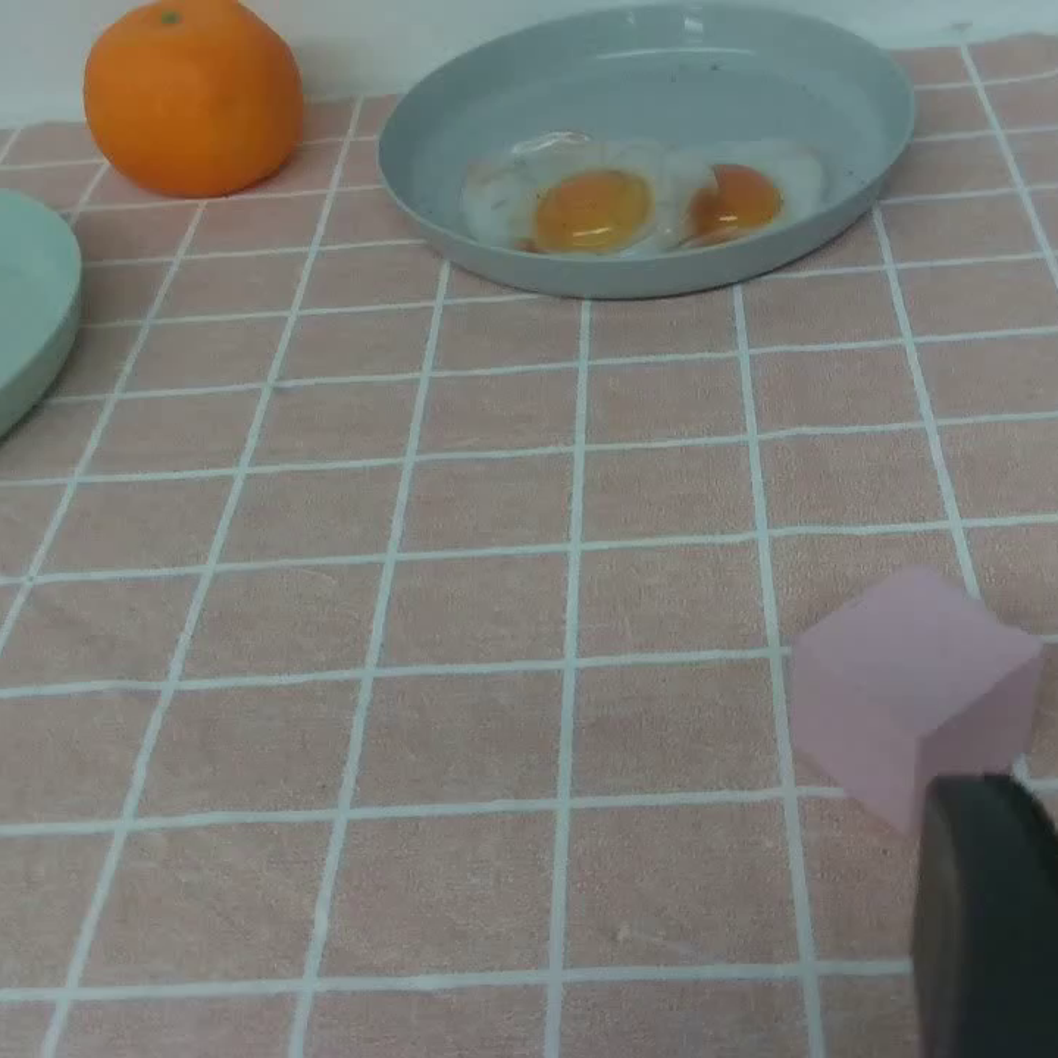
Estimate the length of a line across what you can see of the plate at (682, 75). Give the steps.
Physical size ~ 18.6 cm
Edges: (382, 179), (912, 124)
Size in pixels = sqrt((912 - 382)**2 + (179 - 124)**2) = 533 px
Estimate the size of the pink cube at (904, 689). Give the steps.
Physical size ~ 5.0 cm
Edges: (813, 626), (1010, 762)
Size in pixels = sqrt((1010 - 813)**2 + (762 - 626)**2) = 239 px
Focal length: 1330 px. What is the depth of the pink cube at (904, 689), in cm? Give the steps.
Depth = focal length * physical size / size in pixels = 1330 * 5.0 / 239 = 27.8 cm
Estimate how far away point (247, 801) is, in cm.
29.4
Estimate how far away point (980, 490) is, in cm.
34.3
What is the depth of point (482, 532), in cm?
35.0
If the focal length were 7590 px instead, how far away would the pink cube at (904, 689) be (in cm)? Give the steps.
Depth = focal length * physical size / size in pixels = 7590 * 5.0 / 239 = 158.8 cm
